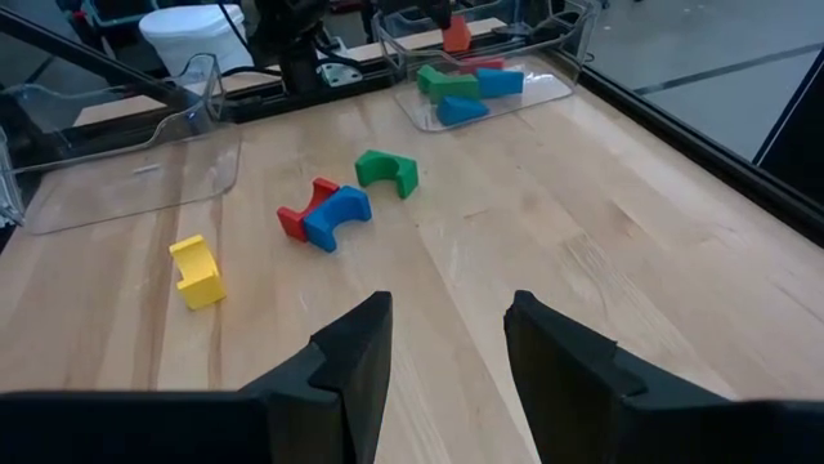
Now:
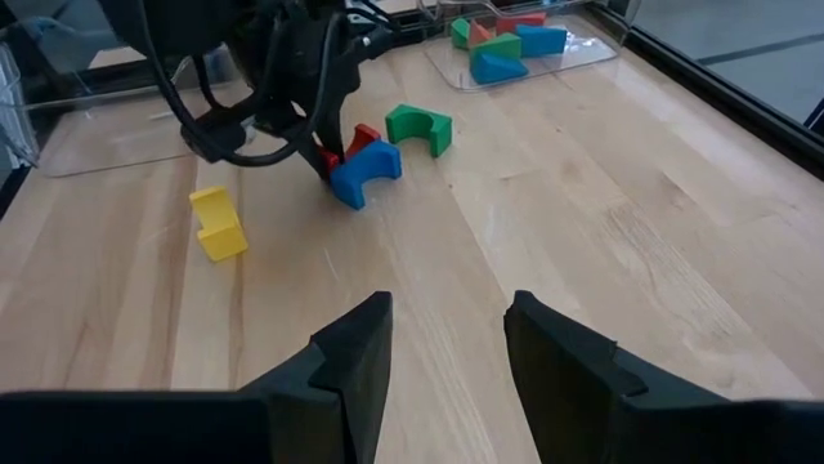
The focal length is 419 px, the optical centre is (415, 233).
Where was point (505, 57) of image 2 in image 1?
[467, 99]
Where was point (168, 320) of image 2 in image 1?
[149, 370]
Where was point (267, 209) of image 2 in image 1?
[244, 256]
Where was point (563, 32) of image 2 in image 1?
[520, 74]
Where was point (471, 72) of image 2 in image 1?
[436, 114]
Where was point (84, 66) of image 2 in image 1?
[68, 124]
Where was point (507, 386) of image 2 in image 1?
[470, 416]
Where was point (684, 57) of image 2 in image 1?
[631, 93]
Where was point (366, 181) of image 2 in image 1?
[337, 225]
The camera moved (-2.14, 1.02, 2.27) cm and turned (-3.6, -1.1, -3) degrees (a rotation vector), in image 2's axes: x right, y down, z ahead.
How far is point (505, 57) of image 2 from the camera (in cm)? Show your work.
Same point in image 1: (467, 99)
Lens distortion: small
Corrected for the turn = (467, 99) rotated by (3.6, 1.1, 3) degrees = (484, 72)
Parallax in x = 484 - 505 = -21 px
Pixels from centre = 484 - 415 = 69 px
Depth = (focal length * move right - pixels from centre * move ahead) / parallax = (419 * (-2.14) - 69 * 2.27) / (-21) = (-896.66 - 156.63) / (-21) = -1053.29 / (-21) = 50.2 cm
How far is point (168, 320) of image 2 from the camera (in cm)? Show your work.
Same point in image 1: (149, 370)
Lens distortion: small
Corrected for the turn = (149, 370) rotated by (3.6, 1.1, 3) degrees = (159, 327)
Parallax in x = 159 - 168 = -9 px, too small to triangulate
Depth ≈ 30.8 cm
